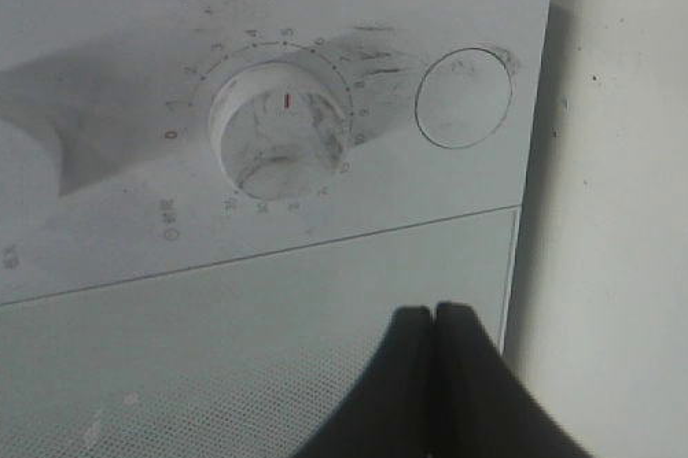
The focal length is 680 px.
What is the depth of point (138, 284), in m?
0.210
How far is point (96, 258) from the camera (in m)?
0.201
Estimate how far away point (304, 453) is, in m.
0.074
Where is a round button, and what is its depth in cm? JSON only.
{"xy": [464, 93], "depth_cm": 22.7}
